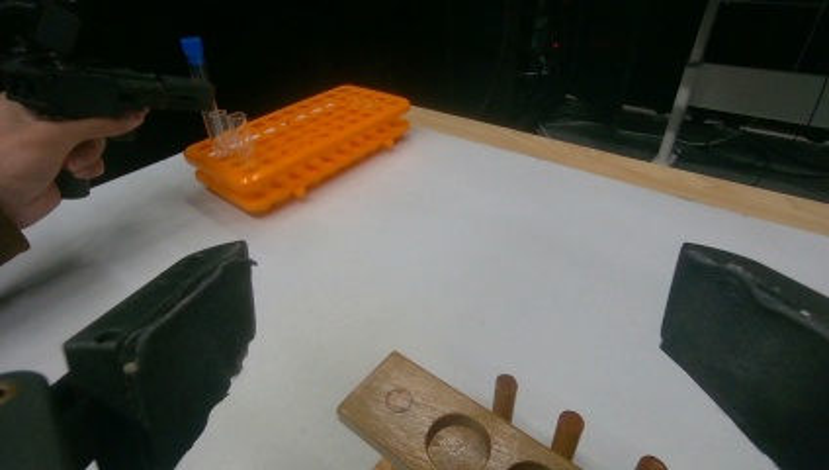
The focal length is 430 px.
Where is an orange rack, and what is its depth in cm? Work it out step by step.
Pixel: (309, 140)
Endpoints: (208, 187), (409, 105)
Apparent span = sqrt((409 - 208)^2 + (187 - 105)^2) = 217 px
Real span: about 24.6 cm
Depth = focal length * real span / apparent span = 430 * 24.6 / 217 = 48.7 cm
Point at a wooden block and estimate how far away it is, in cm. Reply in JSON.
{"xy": [425, 425], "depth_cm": 15.5}
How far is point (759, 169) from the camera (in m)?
1.568
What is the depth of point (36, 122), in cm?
30.1
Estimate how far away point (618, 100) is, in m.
1.592
